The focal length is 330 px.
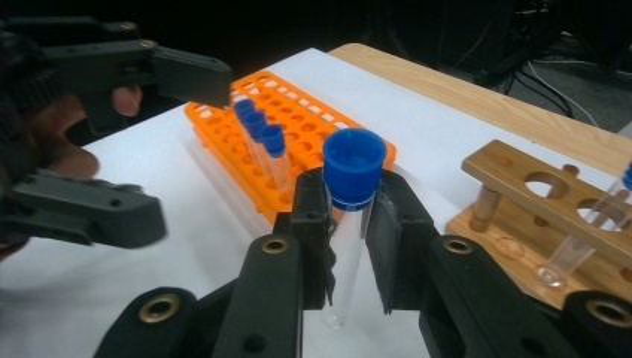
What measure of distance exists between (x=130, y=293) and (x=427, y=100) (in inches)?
15.44

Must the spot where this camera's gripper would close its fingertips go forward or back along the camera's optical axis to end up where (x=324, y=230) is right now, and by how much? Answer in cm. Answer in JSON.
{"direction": "back", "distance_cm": 3.9}

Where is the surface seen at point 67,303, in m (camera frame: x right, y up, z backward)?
(-0.213, -0.108, -0.276)

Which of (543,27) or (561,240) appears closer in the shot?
(561,240)

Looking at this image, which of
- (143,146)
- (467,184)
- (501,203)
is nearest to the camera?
(501,203)

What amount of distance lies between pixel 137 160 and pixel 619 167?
54.2 cm

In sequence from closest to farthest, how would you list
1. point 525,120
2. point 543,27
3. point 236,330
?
1. point 236,330
2. point 525,120
3. point 543,27

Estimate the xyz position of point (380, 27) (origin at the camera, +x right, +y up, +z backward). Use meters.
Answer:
(0.301, 0.692, -1.483)

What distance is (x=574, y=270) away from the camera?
22.3 cm

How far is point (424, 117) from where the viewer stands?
15.70 inches

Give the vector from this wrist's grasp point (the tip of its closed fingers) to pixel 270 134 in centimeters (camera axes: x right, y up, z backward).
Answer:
(-3.9, 3.6, -10.6)

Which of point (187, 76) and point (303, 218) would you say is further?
point (187, 76)

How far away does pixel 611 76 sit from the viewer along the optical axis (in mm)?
1475

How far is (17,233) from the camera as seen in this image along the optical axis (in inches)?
4.13

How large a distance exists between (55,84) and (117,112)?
0.090ft

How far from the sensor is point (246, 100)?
0.817 ft

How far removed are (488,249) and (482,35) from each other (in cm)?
141.8

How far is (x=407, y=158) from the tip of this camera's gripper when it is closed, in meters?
0.255

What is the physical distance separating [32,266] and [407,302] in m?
0.380

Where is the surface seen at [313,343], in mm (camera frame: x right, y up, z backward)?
(-1, -116, -226)

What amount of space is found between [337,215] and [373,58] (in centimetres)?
54.6

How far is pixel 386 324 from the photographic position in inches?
8.99

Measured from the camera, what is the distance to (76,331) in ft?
0.842

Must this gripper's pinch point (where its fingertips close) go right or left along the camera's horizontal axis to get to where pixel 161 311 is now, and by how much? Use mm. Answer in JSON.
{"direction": "left", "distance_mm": 35}

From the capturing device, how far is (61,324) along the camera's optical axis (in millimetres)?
263

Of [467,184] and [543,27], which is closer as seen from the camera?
[467,184]

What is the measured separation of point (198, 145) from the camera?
418mm
